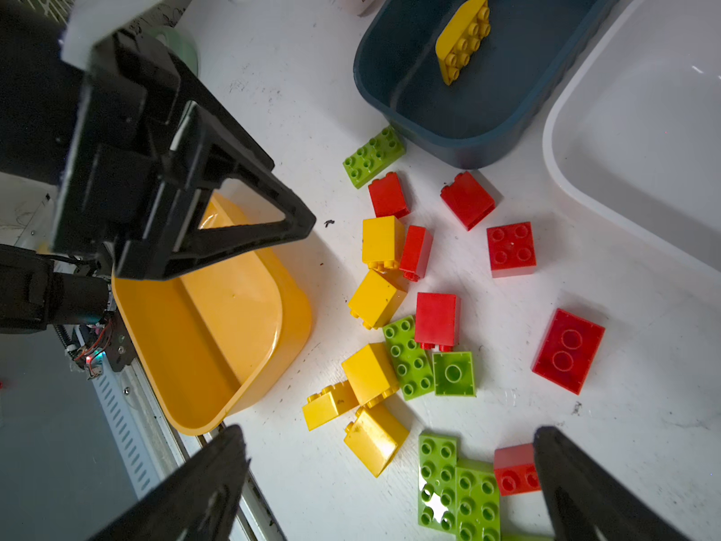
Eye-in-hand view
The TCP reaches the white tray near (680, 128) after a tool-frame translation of 8.9 in right, 2.9 in up and 7.5 in forward.
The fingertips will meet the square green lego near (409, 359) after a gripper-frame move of 0.9 in right, 3.9 in down and 5.8 in forward.
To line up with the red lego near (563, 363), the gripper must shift right.
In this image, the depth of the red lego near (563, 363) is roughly 8.7 in.
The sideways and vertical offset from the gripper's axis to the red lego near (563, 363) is 5.2 in right and 2.7 in down.
